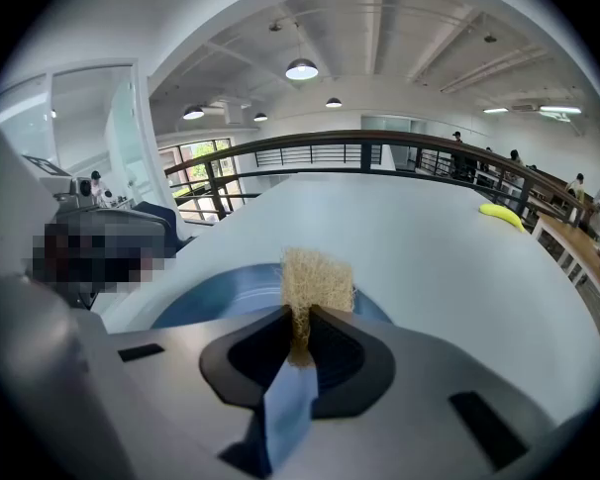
Seen from the camera, the sponge located at (318, 278) lies at a depth of 0.112 m.
From the lens, the plate located at (220, 291) is about 0.168 m away.
Of pixel (246, 325) and pixel (340, 279), the lower depth value goes to pixel (246, 325).
The range from the camera to pixel (268, 269) is 0.185 m.
Pixel (290, 188) appears at a camera distance of 0.570 m.
The plate located at (220, 291) and pixel (226, 309) sit about 0.024 m from each other.
The photo places pixel (210, 135) at a depth of 4.484 m.
